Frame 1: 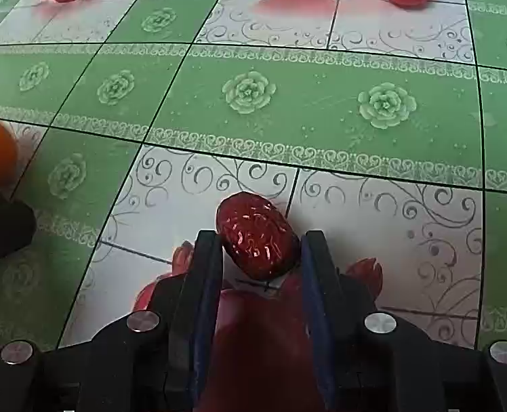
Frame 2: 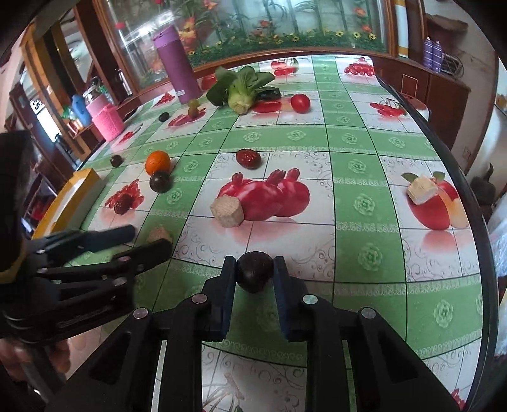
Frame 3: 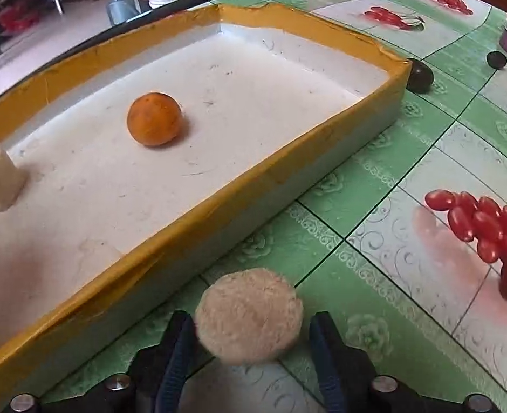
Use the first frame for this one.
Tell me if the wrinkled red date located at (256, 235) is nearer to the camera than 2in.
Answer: no
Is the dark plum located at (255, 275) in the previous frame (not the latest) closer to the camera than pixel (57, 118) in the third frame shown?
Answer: yes
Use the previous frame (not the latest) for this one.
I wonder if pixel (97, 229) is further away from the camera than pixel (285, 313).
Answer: yes
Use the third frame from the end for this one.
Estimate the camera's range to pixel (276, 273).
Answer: about 4.9in
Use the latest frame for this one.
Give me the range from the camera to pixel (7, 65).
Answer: about 82.4in
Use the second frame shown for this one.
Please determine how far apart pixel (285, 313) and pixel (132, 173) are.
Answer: about 11.9in
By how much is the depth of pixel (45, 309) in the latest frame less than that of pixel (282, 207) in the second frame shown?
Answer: 1.5in
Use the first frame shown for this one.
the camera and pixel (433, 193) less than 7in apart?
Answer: yes
